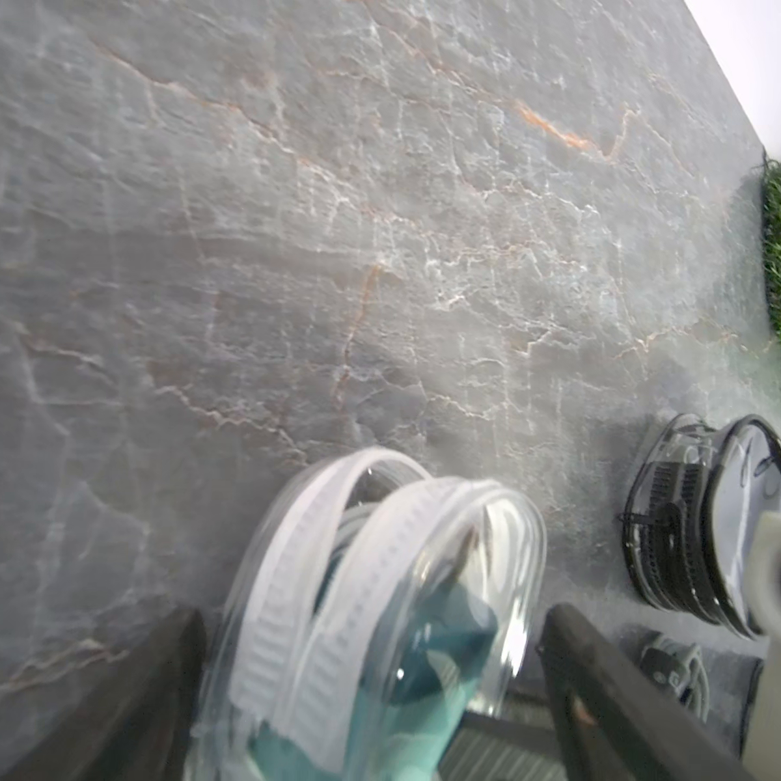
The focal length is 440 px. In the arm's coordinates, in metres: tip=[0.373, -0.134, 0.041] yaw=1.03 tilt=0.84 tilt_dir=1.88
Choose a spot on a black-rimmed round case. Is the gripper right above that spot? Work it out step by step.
Black-rimmed round case: pixel (705, 513)
Going straight down, the gripper lands at: (306, 601)
Gap right in the image ≈ 0.167 m
Gap up in the image ≈ 0.010 m
Image right, in the arm's axes = (cos(yaw), sin(yaw)) = (cos(1.03), sin(1.03)) = (0.515, 0.857)
Image up, in the arm's axes = (-sin(yaw), cos(yaw)) = (-0.857, 0.515)
Move = gap right × image right + gap up × image up = 0.167 × (0.515, 0.857) + 0.010 × (-0.857, 0.515) = (0.077, 0.148) m
Goal = tip + move = (0.373, -0.134) + (0.077, 0.148) = (0.450, 0.014) m
Distance to move = √(0.077² + 0.148²) = 0.167 m
Lined up (within 0.02 m)? 0.167 ≥ 0.02, so no
